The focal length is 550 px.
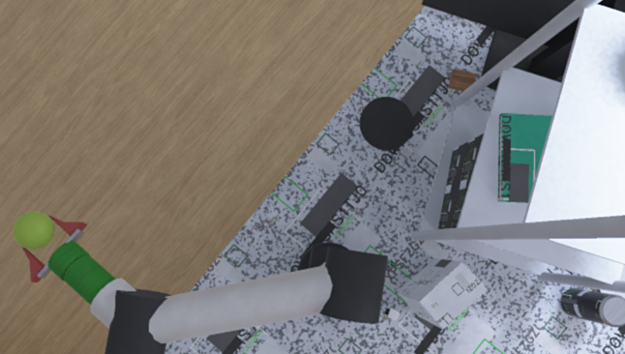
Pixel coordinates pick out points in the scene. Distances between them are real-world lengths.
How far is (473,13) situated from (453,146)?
0.243 metres

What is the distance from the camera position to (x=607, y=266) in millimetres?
826

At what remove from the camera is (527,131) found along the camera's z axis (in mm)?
831

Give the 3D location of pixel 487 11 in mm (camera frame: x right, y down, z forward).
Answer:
(301, -287, 972)

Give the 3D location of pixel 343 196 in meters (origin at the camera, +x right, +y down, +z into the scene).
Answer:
(0.059, 0.038, 1.046)

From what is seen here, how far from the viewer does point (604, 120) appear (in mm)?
617

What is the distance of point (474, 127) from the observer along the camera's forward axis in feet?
3.511

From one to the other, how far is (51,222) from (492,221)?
0.683m

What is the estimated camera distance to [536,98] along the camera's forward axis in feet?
2.788

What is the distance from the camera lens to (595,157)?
0.611 m

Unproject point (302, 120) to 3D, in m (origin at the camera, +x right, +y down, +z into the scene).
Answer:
(-0.035, -0.192, 1.877)

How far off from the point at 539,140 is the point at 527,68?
1.021 feet

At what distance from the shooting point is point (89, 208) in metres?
1.798

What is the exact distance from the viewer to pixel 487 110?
108.2 centimetres

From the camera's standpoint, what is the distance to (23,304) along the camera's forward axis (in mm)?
1749
